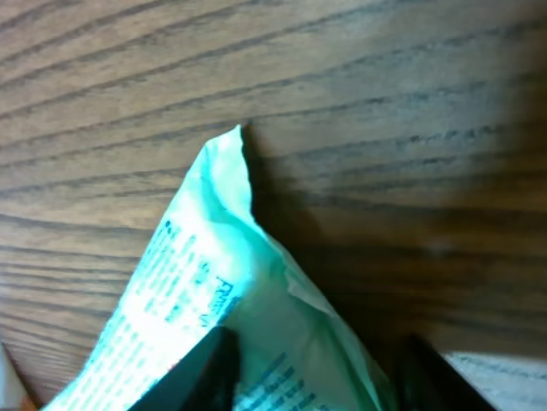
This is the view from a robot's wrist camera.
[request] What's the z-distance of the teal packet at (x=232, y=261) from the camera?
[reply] 8.9 cm
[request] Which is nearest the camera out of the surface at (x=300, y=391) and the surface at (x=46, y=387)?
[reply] The surface at (x=300, y=391)
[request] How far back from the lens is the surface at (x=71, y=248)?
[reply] 14.4 cm
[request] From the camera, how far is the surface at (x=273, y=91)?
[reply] 9.4 cm
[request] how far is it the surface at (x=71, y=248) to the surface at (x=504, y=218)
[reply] 12.6 cm
